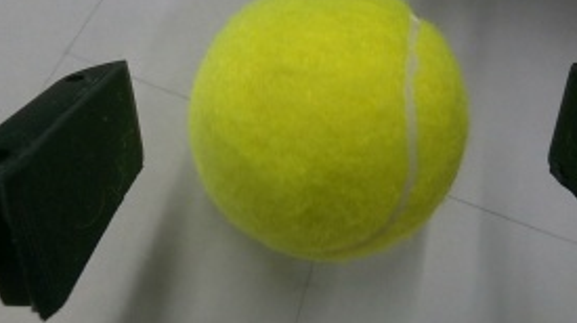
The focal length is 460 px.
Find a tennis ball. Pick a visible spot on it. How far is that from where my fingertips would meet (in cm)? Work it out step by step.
Where the fingertips would meet: at (336, 101), depth ≈ 10.8 cm
Tennis ball: at (328, 120), depth ≈ 8.5 cm
Forward = object depth - fingertip depth = 8.5 - 10.8 = -2.3 cm
Right of the fingertips ≈ -0.3 cm
Down from the fingertips ≈ 0.4 cm
Total distance = sqrt(forward^2 + right^2 + down^2) = sqrt((-2.3)^2 + (-0.3)^2 + 0.4^2) = 2.4 cm
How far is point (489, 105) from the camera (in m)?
0.171
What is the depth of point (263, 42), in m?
0.091
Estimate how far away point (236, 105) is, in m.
0.090
